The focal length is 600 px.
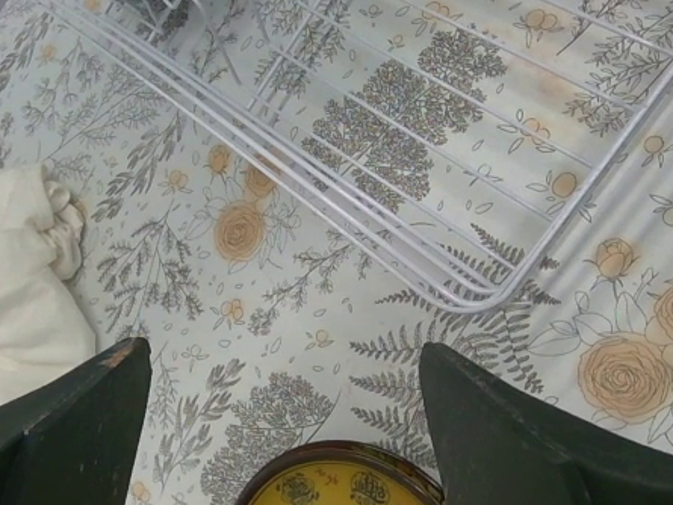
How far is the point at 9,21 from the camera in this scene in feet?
1.766

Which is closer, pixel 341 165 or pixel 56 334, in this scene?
pixel 341 165

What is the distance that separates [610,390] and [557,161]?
4.63 inches

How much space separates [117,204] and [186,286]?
0.318 ft

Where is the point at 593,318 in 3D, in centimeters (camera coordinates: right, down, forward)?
(12.5, 3.2, 29.7)

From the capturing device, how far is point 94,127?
0.466m

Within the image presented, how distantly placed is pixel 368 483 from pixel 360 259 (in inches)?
4.95

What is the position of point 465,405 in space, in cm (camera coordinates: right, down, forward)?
(2.4, 2.9, 11.5)

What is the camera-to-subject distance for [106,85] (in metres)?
0.469

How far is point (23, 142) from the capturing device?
503 mm

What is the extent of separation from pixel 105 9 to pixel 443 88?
0.306m

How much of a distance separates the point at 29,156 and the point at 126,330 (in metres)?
0.195

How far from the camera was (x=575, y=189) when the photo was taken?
1.020 feet

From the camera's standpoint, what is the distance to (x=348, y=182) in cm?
36.4

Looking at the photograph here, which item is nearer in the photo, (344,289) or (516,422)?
(516,422)

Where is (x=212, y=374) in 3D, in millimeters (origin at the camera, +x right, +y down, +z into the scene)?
(-82, 80, 383)

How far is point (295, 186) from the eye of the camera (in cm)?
38.1

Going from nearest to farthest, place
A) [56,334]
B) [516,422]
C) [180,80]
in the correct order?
[516,422]
[56,334]
[180,80]

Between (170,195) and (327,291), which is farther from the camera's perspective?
(170,195)

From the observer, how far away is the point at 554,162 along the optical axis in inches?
12.51

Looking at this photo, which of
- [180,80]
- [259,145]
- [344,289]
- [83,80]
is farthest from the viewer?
[83,80]

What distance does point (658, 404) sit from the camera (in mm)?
280

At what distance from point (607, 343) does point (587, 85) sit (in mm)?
130
